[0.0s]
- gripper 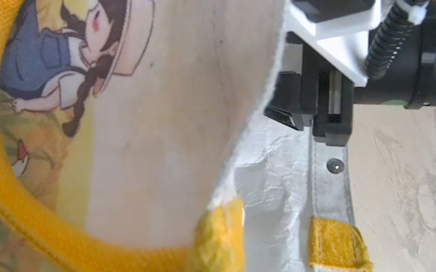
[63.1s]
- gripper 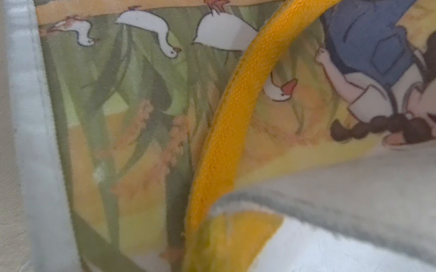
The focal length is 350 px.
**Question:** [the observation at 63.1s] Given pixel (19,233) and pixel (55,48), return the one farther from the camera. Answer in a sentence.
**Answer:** The farther one is pixel (19,233).

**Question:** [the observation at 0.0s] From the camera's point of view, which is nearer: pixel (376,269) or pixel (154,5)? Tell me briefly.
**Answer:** Pixel (154,5).

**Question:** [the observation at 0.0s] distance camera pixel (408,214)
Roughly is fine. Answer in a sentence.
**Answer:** It's 38 cm away.

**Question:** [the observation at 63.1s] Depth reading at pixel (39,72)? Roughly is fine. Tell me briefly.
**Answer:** About 14 cm.

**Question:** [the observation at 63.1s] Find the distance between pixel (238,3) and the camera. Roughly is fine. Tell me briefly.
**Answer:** 17 cm or so.

